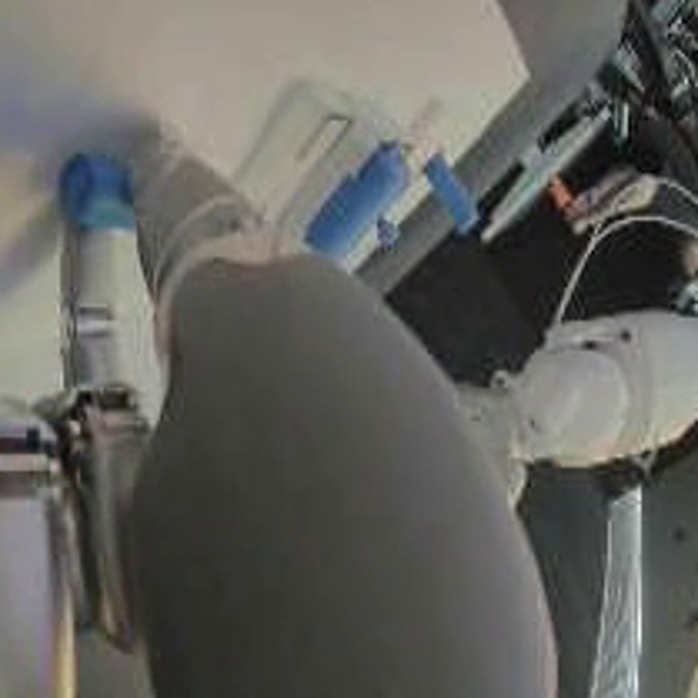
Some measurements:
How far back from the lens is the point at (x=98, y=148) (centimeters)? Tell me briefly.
Depth: 9.9 cm.
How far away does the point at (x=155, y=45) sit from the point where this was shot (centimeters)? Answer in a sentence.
It's roughly 8.9 cm from the lens.
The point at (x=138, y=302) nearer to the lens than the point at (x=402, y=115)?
Yes.
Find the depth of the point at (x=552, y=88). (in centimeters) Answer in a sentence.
It's about 47.7 cm away.
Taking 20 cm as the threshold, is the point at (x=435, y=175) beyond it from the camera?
Yes.
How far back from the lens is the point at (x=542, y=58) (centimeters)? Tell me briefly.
Looks like 34.6 cm.
